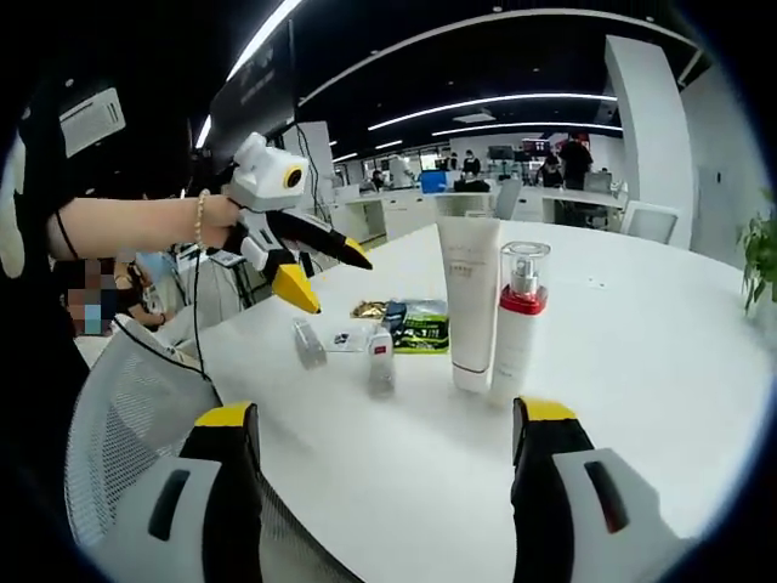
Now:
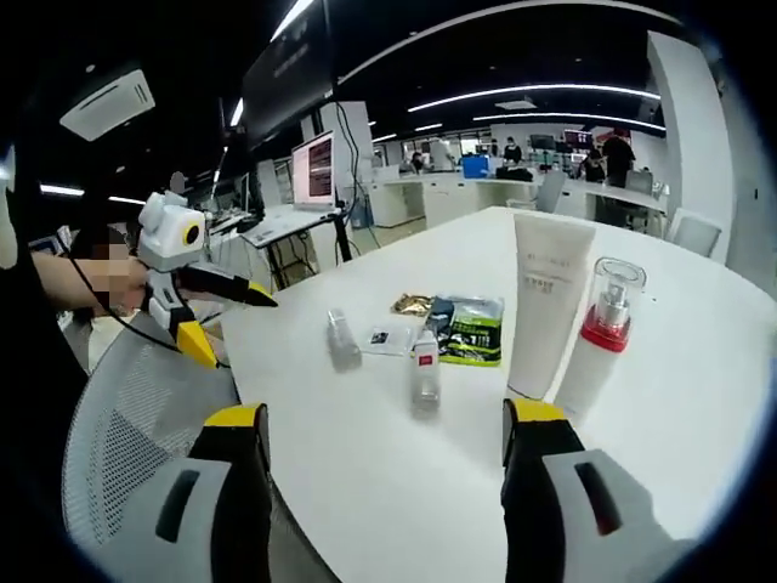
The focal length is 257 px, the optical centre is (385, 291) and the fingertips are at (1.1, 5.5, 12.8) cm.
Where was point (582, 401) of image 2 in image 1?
[514, 364]
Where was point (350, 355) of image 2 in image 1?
[315, 353]
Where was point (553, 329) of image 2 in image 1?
[479, 307]
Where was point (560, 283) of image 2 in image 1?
[478, 267]
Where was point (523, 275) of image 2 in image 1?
[448, 264]
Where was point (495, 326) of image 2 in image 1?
[444, 320]
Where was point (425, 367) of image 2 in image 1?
[379, 355]
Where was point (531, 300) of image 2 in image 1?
[456, 285]
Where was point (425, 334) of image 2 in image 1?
[379, 330]
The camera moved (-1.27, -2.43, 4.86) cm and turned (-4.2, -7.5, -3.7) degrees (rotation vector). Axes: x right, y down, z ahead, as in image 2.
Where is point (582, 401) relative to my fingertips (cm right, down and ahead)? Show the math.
In image 1: (514, 364)
Lens distortion: too large to triangulate
Depth by eye: about 13.9 cm
Right of the camera: about 15.0 cm
Down from the camera: about 8.3 cm
Offset = (right, down, depth) - fingertips = (15.0, 8.3, 13.9) - (1.1, 5.5, 12.8) = (13.9, 2.8, 1.1) cm
Between the fingers? no
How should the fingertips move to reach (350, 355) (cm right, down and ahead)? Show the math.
In image 1: (315, 353)
Lens distortion: small
Corrected for the turn = (315, 353) rotated by (4.2, 7.5, 3.7) degrees = (348, 329)
Disparity in y = 329 - 355 = -26 px
Pixels from centre = 329 - 291 = 38 px
Depth = (focal length * move down - pixels from centre * move ahead) / disparity = (257 * (-2.43) - 38 * 4.86) / (-26) = (-624.51 - 184.68) / (-26) = -809.19 / (-26) = 31.1 cm
Right of the camera: about -4.4 cm
Down from the camera: about 7.9 cm
Offset = (right, down, depth) - fingertips = (-4.4, 7.9, 31.1) - (1.1, 5.5, 12.8) = (-5.5, 2.4, 18.3) cm
Between the fingers? no
